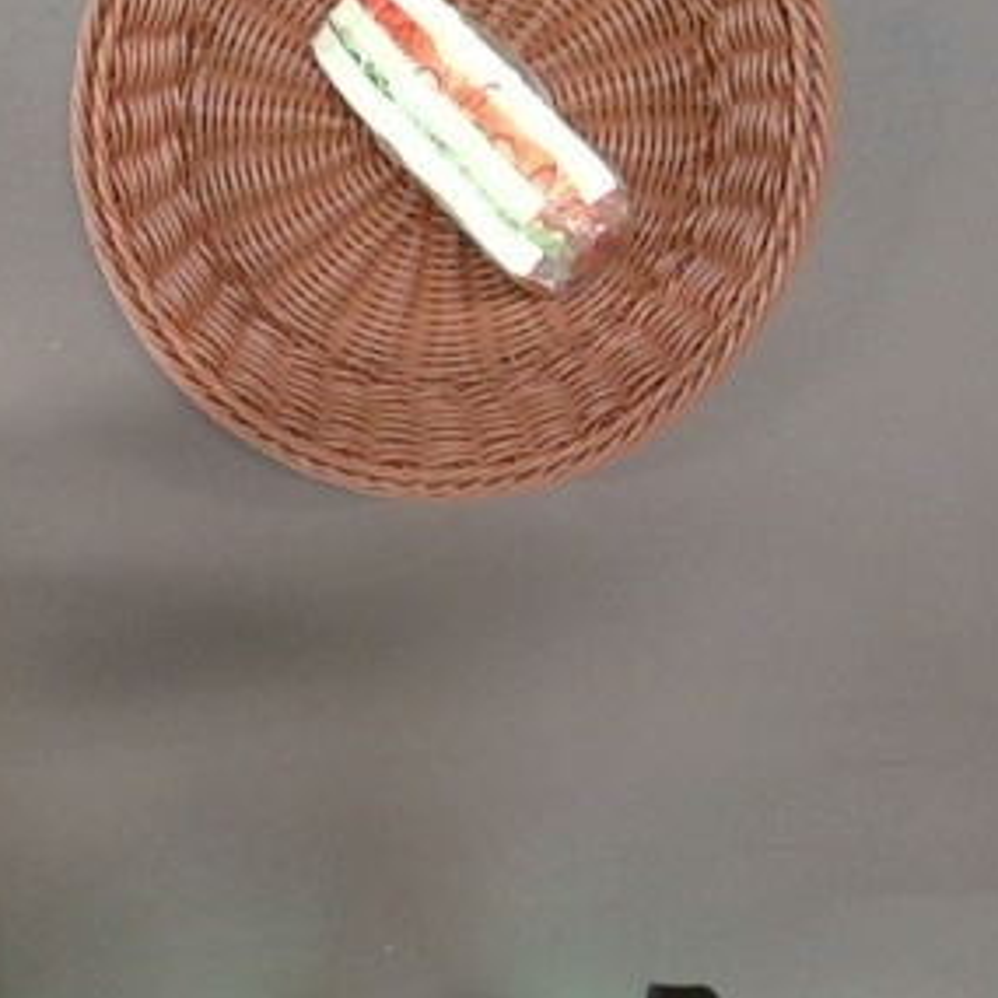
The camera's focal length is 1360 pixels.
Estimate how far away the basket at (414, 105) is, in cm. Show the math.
True size ≈ 28.7 cm
Endpoints: (75, 105), (828, 105)
Size in the image = 828 − 75 = 753 px
Distance = focal length × true size / size in the image = 1360 × 28.7 / 753 = 51.8 cm
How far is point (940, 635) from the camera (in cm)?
65.6
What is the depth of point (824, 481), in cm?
62.9
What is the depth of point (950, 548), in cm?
64.1
